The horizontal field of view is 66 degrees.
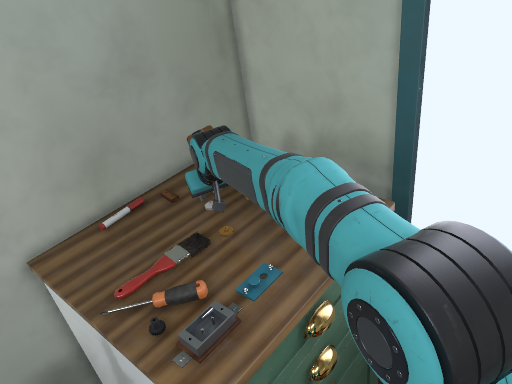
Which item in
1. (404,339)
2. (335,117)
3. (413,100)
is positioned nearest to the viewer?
(404,339)

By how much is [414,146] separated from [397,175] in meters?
0.098

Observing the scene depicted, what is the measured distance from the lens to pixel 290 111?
123.6 centimetres

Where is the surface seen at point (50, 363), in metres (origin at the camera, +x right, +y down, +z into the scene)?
(-0.537, 0.448, 1.038)

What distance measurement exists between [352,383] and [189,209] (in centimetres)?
65.6

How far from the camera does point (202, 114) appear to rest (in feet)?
3.978

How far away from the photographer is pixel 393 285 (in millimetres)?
277

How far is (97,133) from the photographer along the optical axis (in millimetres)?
972

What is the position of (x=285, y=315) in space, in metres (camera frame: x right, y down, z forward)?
(0.051, 0.214, 0.688)

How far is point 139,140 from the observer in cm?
106.7

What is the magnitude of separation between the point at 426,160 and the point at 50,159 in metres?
0.905

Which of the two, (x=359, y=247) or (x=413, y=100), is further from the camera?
(x=413, y=100)

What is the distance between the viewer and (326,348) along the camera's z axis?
87.5 cm

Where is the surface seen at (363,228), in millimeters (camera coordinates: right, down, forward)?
(93, 32, 345)

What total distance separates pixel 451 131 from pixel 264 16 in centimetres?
59.5

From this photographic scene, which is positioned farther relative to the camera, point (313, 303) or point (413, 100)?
point (413, 100)

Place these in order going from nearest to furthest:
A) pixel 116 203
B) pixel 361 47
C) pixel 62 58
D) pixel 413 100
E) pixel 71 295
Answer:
pixel 71 295 → pixel 62 58 → pixel 413 100 → pixel 361 47 → pixel 116 203

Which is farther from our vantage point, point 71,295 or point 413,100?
point 413,100

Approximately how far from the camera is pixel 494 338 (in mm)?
260

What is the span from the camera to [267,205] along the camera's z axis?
493 mm

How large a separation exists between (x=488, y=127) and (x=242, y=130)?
2.461ft

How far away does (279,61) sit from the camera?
1170 millimetres

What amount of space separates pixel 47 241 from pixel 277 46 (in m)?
0.803
